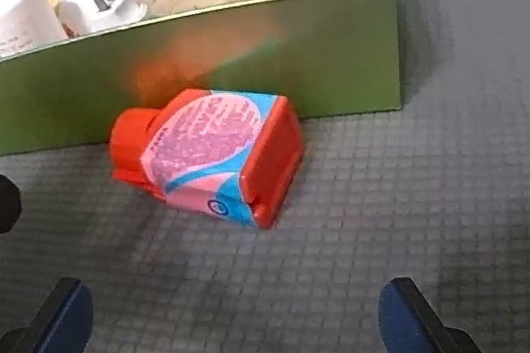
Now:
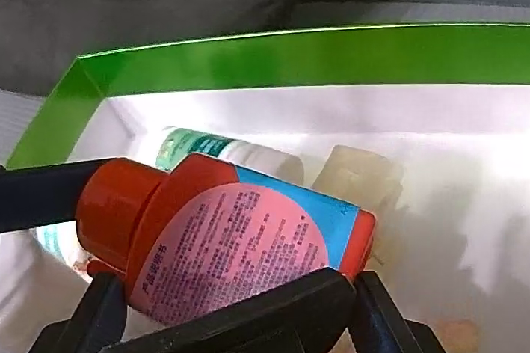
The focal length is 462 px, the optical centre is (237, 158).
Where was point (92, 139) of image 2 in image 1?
out of view
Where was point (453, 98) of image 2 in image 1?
out of view
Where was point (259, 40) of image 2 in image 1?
out of view
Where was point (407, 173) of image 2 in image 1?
out of view
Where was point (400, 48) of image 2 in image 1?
out of view
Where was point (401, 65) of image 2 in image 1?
out of view
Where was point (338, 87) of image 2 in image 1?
out of view
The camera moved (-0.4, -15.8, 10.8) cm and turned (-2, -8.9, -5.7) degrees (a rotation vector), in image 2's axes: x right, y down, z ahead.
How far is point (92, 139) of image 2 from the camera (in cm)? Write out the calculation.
In image 1: out of view, so can't triangulate
Depth by eye ≈ 26.5 cm
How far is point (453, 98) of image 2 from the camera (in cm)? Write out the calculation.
In image 1: out of view, so can't triangulate
Depth by eye ≈ 19.8 cm
